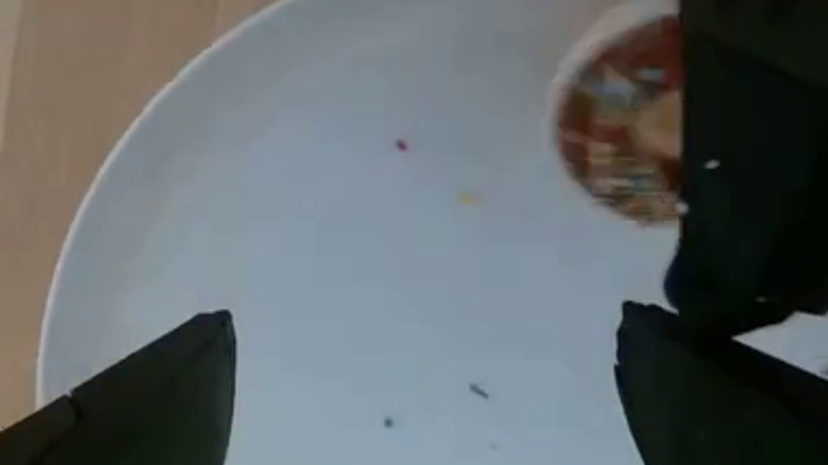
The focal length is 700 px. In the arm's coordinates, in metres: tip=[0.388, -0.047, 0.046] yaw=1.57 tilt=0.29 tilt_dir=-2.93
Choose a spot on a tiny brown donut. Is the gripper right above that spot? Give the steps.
Tiny brown donut: at (617, 126)
Going straight down, the gripper lands at: (415, 270)
Gap right in the picture ≈ 0.041 m
Gap up in the picture ≈ 0.032 m
Picture right, in the arm's axes = (cos(yaw), sin(yaw)) = (cos(1.57), sin(1.57)) = (0.001, 1.000)
Picture up, in the arm's axes = (-sin(yaw), cos(yaw)) = (-1.000, 0.001)
Move = gap right × picture right + gap up × picture up = 0.041 × (0.001, 1.000) + 0.032 × (-1.000, 0.001) = (-0.032, 0.041) m
Target = tip + move = (0.388, -0.047) + (-0.032, 0.041) = (0.356, -0.006) m
Distance to move = √((-0.032)² + 0.041²) = 0.052 m
Lined up (within 0.02 m)? 0.052 ≥ 0.02, so no
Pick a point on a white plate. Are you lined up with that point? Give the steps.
White plate: at (308, 195)
Going straight down, the gripper lands at: (415, 270)
Gap right in the picture ≈ -0.024 m
Gap up in the picture ≈ 0.017 m
Picture right, in the arm's axes = (cos(yaw), sin(yaw)) = (cos(1.57), sin(1.57)) = (0.001, 1.000)
Picture up, in the arm's axes = (-sin(yaw), cos(yaw)) = (-1.000, 0.001)
Move = gap right × picture right + gap up × picture up = -0.024 × (0.001, 1.000) + 0.017 × (-1.000, 0.001) = (-0.017, -0.024) m
Target = tip + move = (0.388, -0.047) + (-0.017, -0.024) = (0.371, -0.071) m
Distance to move = √((-0.017)² + (-0.024)²) = 0.029 m
Lined up (within 0.02 m)? 0.029 ≥ 0.02, so no
